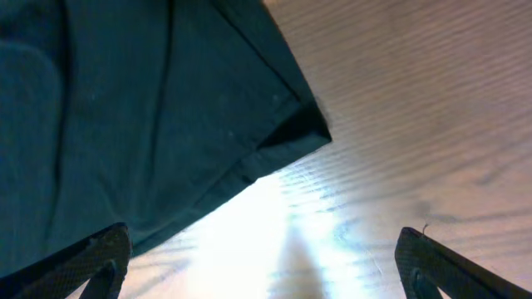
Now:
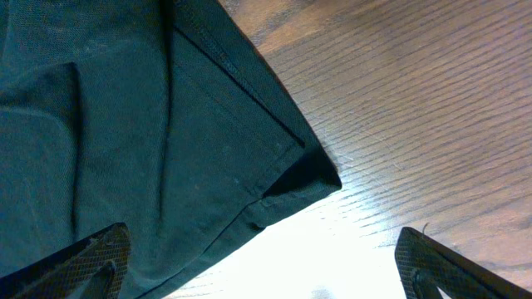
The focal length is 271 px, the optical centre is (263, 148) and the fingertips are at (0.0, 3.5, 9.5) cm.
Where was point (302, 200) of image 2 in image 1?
[293, 153]
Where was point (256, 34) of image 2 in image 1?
out of view
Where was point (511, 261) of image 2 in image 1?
[468, 214]
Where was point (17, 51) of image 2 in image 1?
out of view
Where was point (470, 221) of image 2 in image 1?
[439, 178]
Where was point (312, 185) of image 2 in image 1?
[306, 136]
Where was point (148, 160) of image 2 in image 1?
[142, 107]
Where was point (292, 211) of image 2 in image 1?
[283, 164]
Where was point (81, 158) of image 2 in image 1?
[69, 102]
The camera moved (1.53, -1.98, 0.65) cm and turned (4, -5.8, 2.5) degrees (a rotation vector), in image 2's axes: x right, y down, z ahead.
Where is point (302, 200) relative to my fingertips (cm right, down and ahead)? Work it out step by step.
Same point in image 1: (293, 153)
Lens distortion: small
Without the rotation = (293, 153) rotated by (-4, 5.8, -2.5) degrees = (322, 170)
Parallax in y = 170 − 200 = -30 px
Pixels from centre = 170 − 148 = 22 px
Depth = (focal length × move down − pixels from centre × move ahead) ÷ parallax = (271 × (-1.98) − 22 × 0.65) ÷ (-30) = (-536.58 − 14.3) ÷ (-30) = -550.88 ÷ (-30) = 18.4 cm
Right of the camera = (x − centre x) × depth ÷ focal length = (302 − 263) × 18.4 ÷ 271 = 2.6 cm
Down from the camera = (y − centre y) × depth ÷ focal length = (200 − 148) × 18.4 ÷ 271 = 3.5 cm
Offset = (right, down, depth) − fingertips = (2.6, 3.5, 18.4) − (0.0, 3.5, 9.5) = (2.6, 0.0, 8.9) cm
Between the fingers? no
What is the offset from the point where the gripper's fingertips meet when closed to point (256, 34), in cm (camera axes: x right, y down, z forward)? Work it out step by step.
Same point in image 1: out of view, so can't triangulate
Depth ≈ 15.6 cm
Right of the camera = (x − centre x) × depth ÷ focal length = (256 − 263) × 15.6 ÷ 271 = -0.4 cm
Down from the camera = (y − centre y) × depth ÷ focal length = (34 − 148) × 15.6 ÷ 271 = -6.6 cm
Offset = (right, down, depth) − fingertips = (-0.4, -6.6, 15.6) − (0.0, 3.5, 9.5) = (-0.4, -10.1, 6.1) cm
Between the fingers? no
